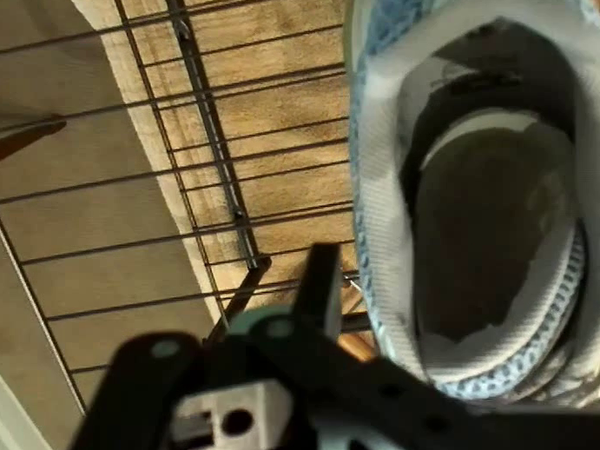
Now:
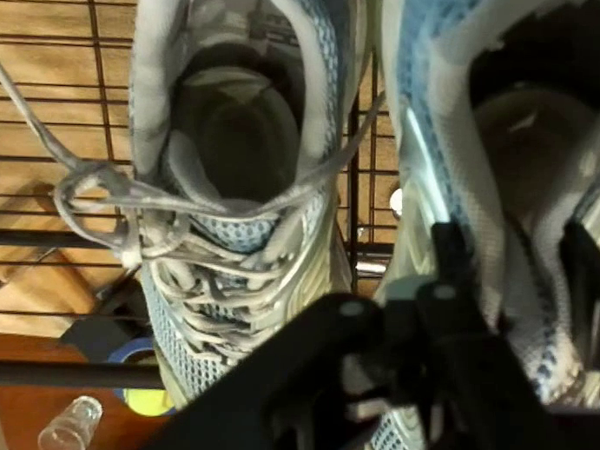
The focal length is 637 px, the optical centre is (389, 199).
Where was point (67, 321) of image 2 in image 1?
hidden
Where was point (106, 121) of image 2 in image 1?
hidden
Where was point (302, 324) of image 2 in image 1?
on the gripper
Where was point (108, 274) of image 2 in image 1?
hidden
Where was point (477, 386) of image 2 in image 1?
on the gripper
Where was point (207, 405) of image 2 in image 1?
on the gripper
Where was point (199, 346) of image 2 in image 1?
out of view
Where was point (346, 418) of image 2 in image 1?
on the gripper
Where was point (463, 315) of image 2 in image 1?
on the gripper
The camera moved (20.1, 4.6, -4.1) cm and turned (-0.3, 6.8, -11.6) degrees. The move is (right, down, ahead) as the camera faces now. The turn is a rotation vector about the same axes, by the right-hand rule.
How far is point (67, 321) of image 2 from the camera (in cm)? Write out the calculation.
Same point in image 1: hidden, so can't triangulate
Estimated depth ≈ 69.8 cm
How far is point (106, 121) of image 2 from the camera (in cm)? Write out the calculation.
Same point in image 1: hidden, so can't triangulate
Estimated depth ≈ 61.4 cm
